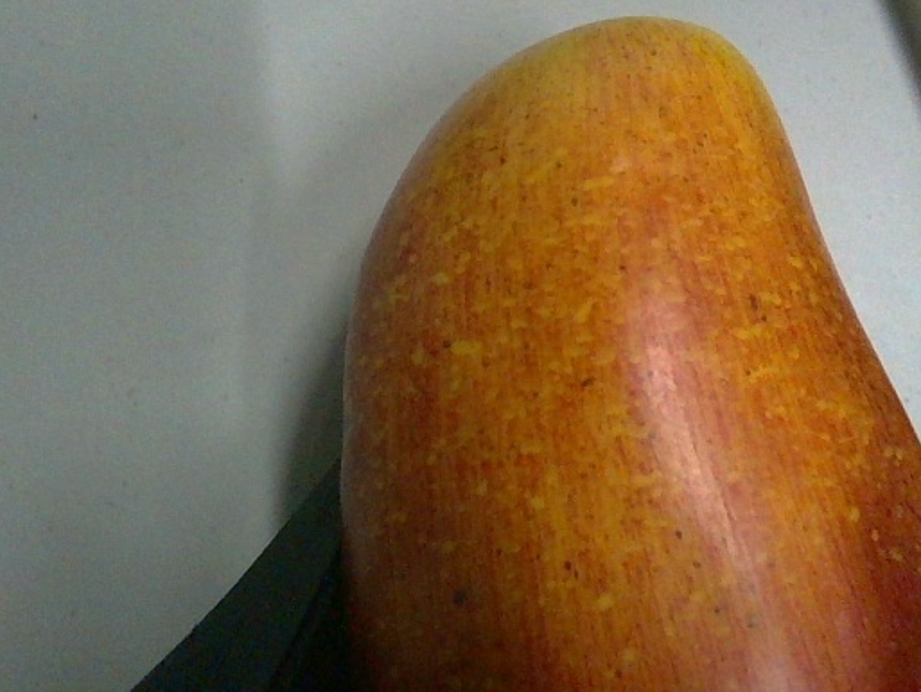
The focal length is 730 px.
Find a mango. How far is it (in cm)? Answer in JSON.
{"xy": [627, 371], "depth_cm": 5.8}
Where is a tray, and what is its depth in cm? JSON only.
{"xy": [142, 99], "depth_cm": 12.0}
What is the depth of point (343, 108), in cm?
12.2
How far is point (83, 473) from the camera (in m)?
0.104
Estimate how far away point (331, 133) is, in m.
0.121
